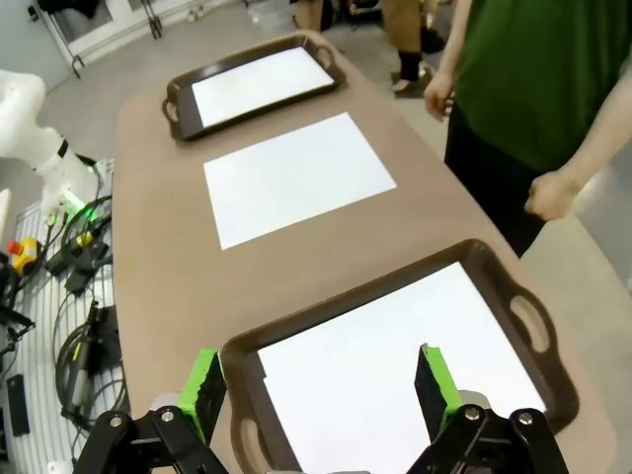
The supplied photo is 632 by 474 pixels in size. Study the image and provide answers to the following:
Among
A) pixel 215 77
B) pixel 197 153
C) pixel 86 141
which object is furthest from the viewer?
pixel 86 141

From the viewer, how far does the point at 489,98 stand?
575 mm

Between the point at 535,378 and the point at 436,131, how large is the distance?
1738 mm

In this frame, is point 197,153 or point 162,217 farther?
point 197,153

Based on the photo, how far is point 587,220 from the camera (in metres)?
1.449

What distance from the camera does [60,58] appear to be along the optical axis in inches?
125.23

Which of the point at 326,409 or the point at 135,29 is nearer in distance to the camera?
the point at 326,409

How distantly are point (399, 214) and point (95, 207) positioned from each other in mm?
766

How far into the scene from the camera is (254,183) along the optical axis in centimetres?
60.3

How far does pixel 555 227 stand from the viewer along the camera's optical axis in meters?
1.455

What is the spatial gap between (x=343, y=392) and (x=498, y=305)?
23.3 centimetres

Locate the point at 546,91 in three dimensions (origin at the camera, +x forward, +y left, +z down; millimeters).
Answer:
(460, -374, -259)

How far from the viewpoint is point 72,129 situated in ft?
8.555

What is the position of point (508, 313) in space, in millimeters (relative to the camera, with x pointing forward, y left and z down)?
(423, -252, 86)

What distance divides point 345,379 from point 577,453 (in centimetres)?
33.4

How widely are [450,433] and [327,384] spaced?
0.345 m

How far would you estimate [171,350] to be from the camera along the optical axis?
46.3 cm

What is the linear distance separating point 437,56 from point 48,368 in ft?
9.425

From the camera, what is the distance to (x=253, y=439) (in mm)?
379

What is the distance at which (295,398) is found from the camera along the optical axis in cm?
40.7

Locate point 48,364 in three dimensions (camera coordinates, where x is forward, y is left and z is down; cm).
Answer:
(61.5, 61.6, 26.4)

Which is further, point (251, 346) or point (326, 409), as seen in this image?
point (251, 346)

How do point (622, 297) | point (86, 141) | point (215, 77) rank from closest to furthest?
point (215, 77), point (622, 297), point (86, 141)
